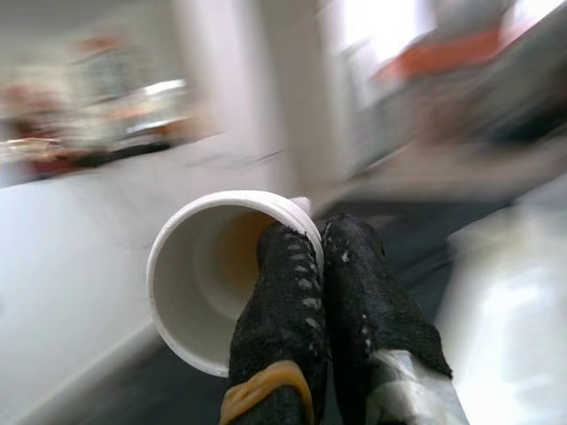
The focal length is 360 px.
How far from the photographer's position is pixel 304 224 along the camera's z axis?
0.086m

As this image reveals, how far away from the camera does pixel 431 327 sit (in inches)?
2.43

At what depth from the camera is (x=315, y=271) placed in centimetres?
6.9

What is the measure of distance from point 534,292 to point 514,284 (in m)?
0.021

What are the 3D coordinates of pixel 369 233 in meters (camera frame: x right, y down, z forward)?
(0.020, 0.006, 0.084)

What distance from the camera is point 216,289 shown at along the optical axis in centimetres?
11.3

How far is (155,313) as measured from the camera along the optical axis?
89mm

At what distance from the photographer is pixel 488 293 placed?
374 millimetres

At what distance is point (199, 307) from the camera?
0.104 meters

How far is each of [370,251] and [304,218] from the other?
22 millimetres

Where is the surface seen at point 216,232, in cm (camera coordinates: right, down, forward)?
(-2.1, 0.8, 10.8)

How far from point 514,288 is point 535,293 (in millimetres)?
20

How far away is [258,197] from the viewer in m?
0.090

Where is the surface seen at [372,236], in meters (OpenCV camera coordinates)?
(0.020, 0.007, 0.082)

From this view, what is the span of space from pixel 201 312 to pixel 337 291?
0.164 ft

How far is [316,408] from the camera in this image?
6.1 centimetres

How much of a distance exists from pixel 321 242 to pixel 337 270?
0.014 m
